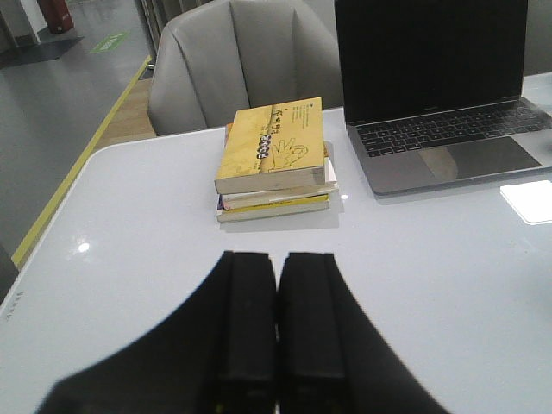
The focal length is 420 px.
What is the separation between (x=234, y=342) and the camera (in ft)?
0.260

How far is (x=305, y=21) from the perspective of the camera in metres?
1.016

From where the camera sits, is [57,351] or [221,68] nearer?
[57,351]

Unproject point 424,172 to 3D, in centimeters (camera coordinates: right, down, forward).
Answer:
(20.5, -2.1, 58.7)

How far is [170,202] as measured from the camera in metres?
0.640

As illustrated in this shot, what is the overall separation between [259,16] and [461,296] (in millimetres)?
827

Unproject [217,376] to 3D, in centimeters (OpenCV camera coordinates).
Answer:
(-1.0, 3.1, 7.1)

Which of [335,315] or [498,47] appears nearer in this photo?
[335,315]

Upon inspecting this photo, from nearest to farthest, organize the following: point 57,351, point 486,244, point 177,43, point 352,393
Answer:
point 352,393 < point 57,351 < point 486,244 < point 177,43

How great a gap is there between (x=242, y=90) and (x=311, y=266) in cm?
101.7

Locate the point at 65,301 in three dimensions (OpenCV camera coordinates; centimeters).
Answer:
(-24.7, 13.3, 49.9)

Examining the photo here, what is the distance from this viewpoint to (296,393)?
6.9cm

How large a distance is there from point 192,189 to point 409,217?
32.6 cm

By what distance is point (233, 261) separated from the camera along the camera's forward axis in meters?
0.110

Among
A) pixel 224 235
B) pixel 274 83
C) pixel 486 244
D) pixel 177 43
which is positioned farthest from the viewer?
pixel 274 83

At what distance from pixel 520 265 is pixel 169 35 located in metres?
0.877

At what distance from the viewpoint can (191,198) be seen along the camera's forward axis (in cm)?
63.8

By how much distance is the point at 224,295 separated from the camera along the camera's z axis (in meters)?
0.093

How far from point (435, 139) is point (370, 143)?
0.098 metres

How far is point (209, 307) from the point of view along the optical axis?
87 mm

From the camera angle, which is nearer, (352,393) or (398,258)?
(352,393)

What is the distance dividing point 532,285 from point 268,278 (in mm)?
413

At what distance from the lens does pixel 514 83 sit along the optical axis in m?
0.717
